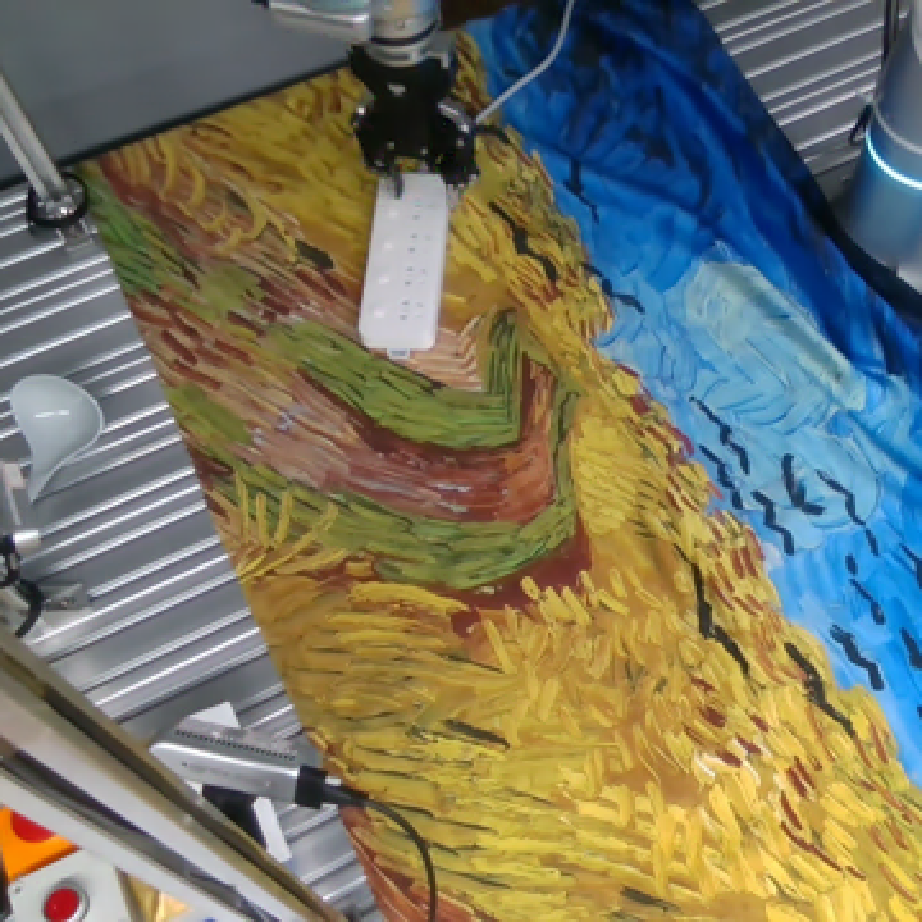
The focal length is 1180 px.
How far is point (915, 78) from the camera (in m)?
0.993
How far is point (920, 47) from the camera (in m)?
0.964
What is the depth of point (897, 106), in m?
1.032
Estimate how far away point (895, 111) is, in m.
1.039
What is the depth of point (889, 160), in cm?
108.1
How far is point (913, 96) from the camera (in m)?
1.008
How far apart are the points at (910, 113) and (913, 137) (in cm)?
2.3
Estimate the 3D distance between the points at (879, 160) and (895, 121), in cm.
5.3
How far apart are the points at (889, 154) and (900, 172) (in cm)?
1.9
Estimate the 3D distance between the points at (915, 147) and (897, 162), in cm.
3.0
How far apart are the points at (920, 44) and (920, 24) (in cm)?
2.2
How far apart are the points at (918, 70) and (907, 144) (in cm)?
8.0
